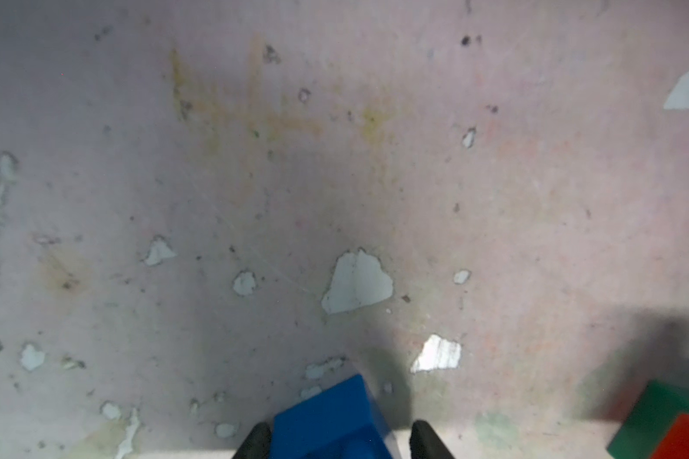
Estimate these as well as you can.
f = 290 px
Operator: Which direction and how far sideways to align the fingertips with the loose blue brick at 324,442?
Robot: Approximately 0.4 cm left.
